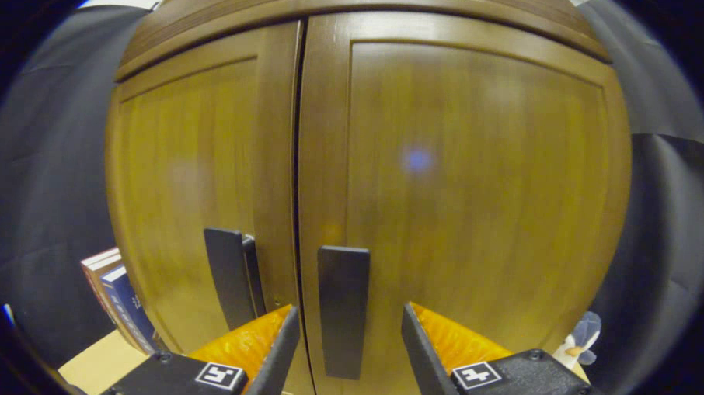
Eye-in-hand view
Where along the depth axis is pixel (280, 286), counting from the camera?
=> Approximately 7.2 in.
Where along the depth axis is pixel (325, 32), counting from the camera?
=> Approximately 5.6 in.
Where along the depth axis is pixel (356, 129), counting from the camera?
=> Approximately 6.0 in.
Where along the depth axis is pixel (178, 91), counting from the camera?
=> Approximately 6.7 in.
